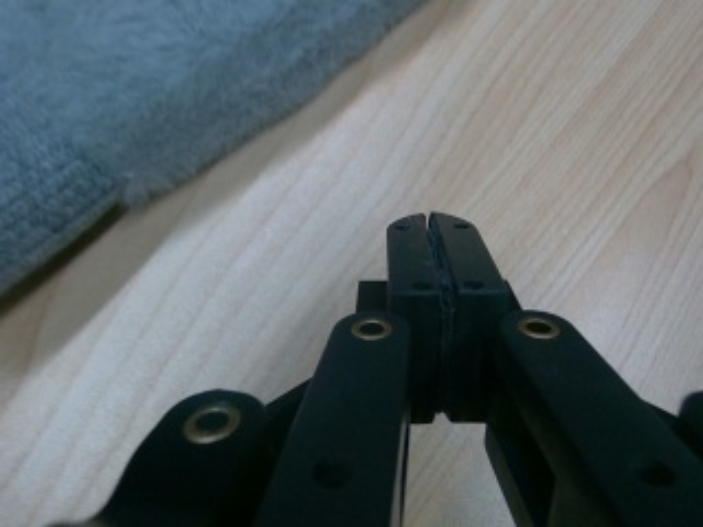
**Question:** Camera distance of the surface at x=308, y=200 (mm)? A rough figure will do.
**Answer:** 147 mm

**Question:** Find which of the surface at x=596, y=376 and the surface at x=493, y=71 lies farther from the camera.
**Answer:** the surface at x=493, y=71

**Question:** What's the distance between the surface at x=308, y=200 and the surface at x=229, y=400 (mm)? A rough figure will do.
**Answer:** 89 mm

**Question:** From the camera, how far is the surface at x=229, y=400 (mm)? A rough figure will do.
**Answer:** 67 mm

**Question:** Find the distance between the surface at x=284, y=249 and the camera. Use mm. A rough figure will do.
**Answer:** 142 mm

**Question:** How far does the camera sit from the surface at x=565, y=218 (mm)? A rough figure will do.
**Answer:** 142 mm

**Question:** Quick one: depth of the surface at x=315, y=227 (mm)? A rough figure will do.
**Answer:** 144 mm

**Question:** Based on this photo, what's the distance between the surface at x=596, y=376 and the surface at x=565, y=218 (mm)? A rough figure will do.
**Answer:** 91 mm

